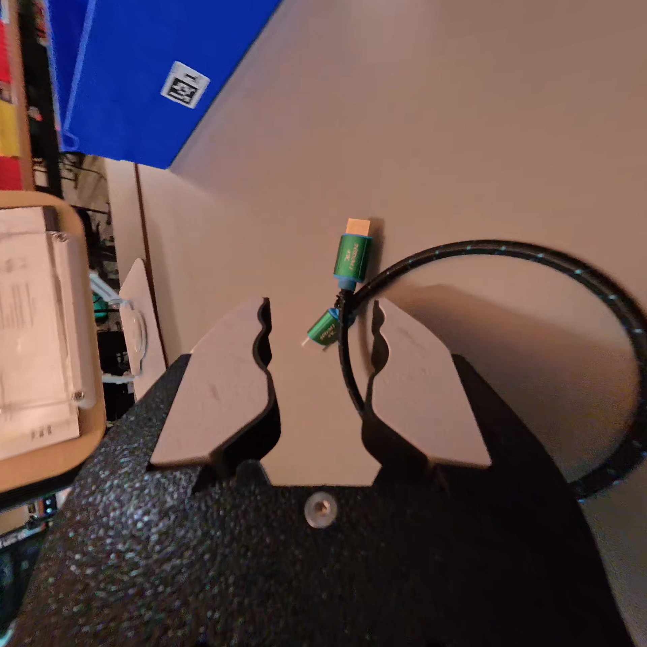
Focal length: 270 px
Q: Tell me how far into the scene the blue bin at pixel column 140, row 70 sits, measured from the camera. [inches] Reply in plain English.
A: Approximately 9.2 in.
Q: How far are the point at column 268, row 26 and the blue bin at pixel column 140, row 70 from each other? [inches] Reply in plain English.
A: About 4.5 in apart.
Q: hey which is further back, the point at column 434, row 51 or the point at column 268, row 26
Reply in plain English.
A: The point at column 268, row 26 sits farther back.
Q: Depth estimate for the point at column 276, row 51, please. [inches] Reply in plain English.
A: Looks like 8.6 in.
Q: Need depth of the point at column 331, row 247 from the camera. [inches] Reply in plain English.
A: 7.7 in from the camera.
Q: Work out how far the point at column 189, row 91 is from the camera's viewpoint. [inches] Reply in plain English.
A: It's roughly 10.4 in from the lens.
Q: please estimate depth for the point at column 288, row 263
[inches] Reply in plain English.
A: That's 8.9 in.
